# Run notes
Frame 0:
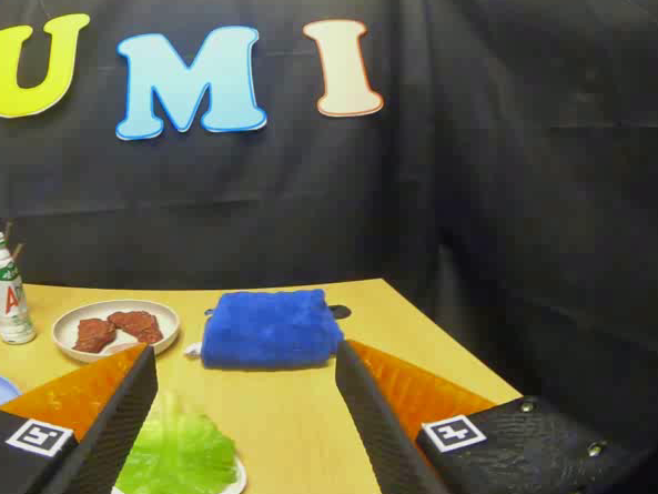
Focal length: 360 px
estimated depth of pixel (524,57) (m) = 0.551
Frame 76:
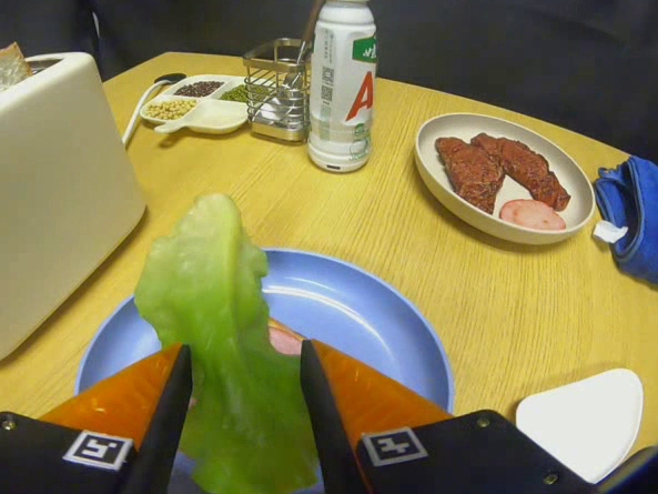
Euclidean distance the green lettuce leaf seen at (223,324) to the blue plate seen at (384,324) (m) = 0.116
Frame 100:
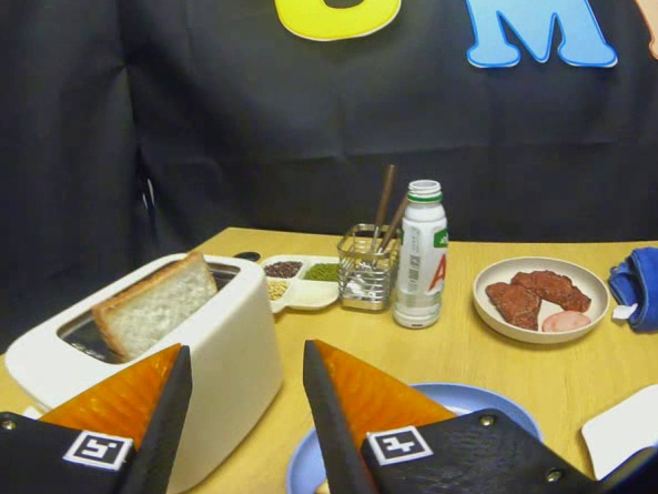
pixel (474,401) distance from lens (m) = 0.273
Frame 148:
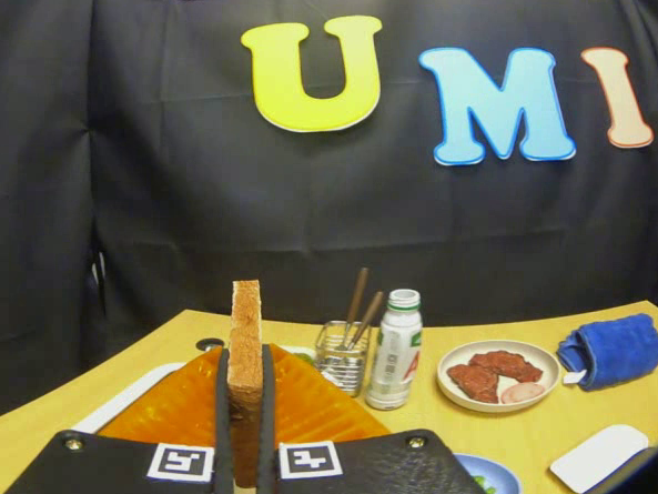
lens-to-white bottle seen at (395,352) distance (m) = 0.419
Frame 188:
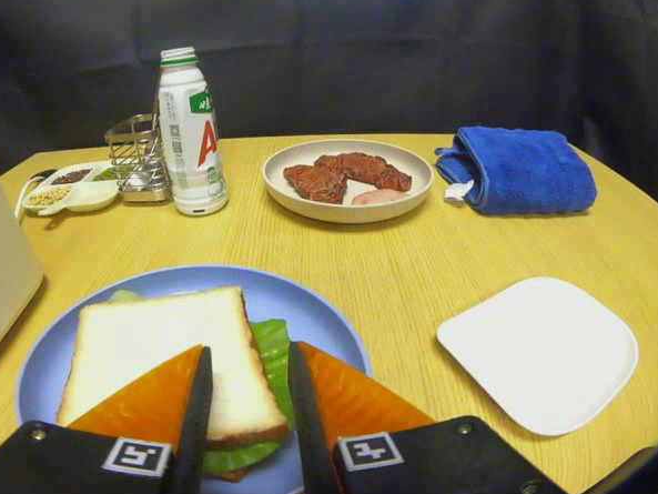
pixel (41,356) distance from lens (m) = 0.156
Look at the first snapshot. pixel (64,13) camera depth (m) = 0.518
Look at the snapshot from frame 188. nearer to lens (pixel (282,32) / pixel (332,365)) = pixel (332,365)
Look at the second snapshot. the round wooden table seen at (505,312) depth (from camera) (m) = 0.247
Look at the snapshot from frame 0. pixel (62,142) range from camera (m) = 0.613
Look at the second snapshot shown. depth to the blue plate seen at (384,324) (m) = 0.216
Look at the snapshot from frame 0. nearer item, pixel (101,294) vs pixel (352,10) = pixel (101,294)
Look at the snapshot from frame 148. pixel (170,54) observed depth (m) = 0.668
